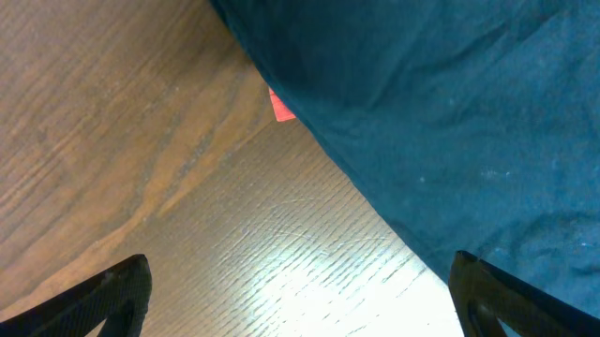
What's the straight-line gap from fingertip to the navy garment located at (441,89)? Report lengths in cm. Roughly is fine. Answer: 17 centimeters
